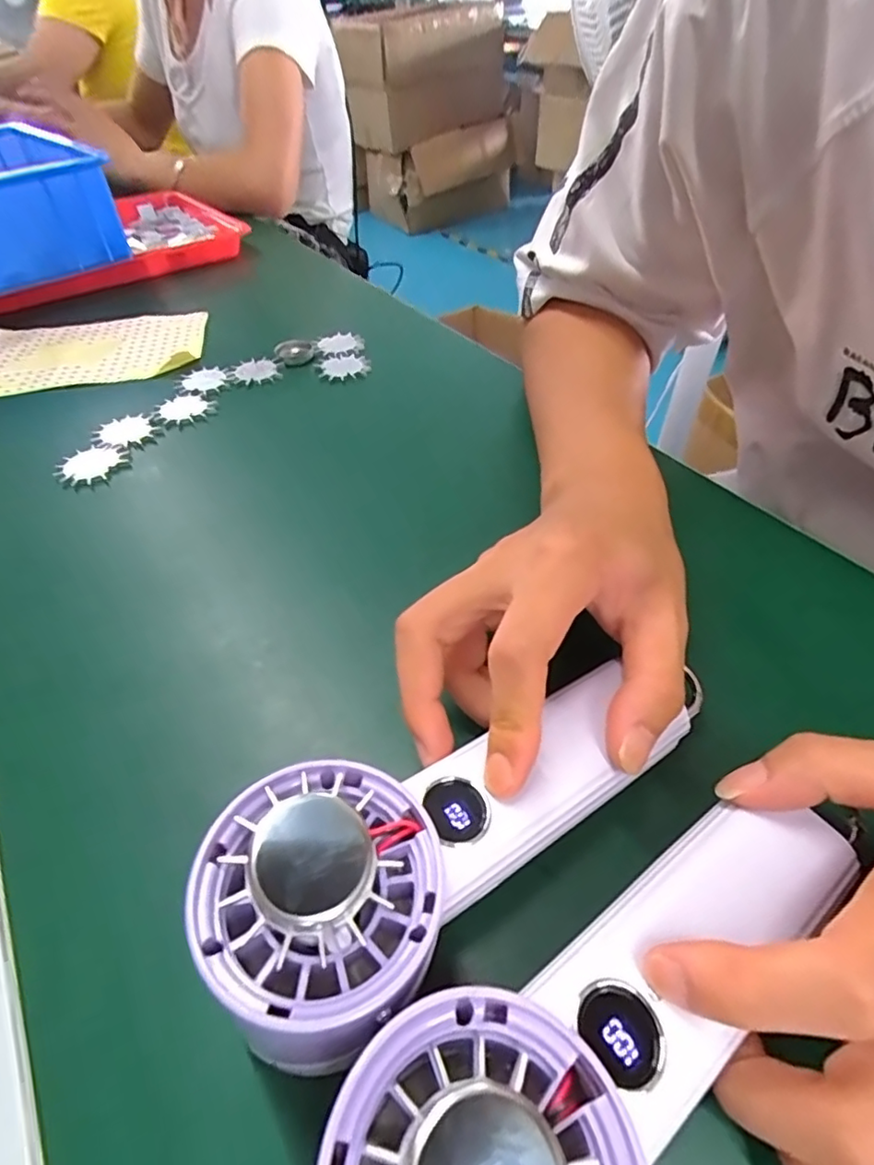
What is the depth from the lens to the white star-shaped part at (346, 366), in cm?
46.4
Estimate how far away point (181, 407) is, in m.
0.416
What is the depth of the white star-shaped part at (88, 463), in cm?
37.0
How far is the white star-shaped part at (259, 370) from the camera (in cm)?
45.8
